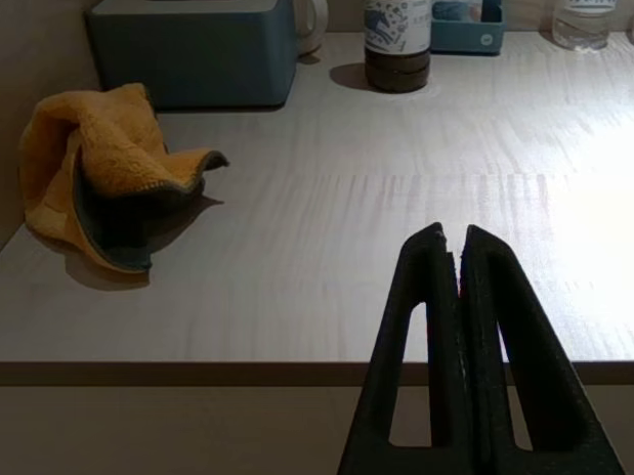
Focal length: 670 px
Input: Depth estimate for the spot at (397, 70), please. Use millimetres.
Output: 630 mm.
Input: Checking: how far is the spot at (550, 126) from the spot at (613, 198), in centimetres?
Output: 12.2 cm.
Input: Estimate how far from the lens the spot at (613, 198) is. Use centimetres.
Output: 47.4 cm.
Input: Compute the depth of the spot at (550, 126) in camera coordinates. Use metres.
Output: 0.573 m.
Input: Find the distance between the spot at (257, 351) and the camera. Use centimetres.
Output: 37.7 cm.
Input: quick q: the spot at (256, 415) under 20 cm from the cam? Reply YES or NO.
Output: NO.
